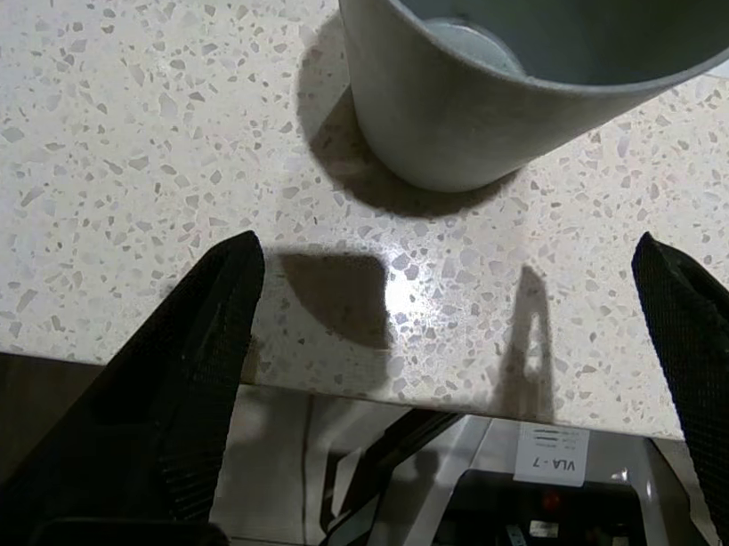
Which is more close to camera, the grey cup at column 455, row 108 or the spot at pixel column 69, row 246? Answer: It's the grey cup at column 455, row 108.
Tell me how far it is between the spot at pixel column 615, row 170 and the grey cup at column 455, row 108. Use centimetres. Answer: 11.7 centimetres or so.
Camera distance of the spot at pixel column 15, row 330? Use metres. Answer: Its depth is about 0.183 metres.
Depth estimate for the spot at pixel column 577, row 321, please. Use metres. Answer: 0.188 metres from the camera.
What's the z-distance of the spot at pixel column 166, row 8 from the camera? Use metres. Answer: I'd estimate 0.192 metres.
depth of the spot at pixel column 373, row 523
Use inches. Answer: About 33.0 inches from the camera.
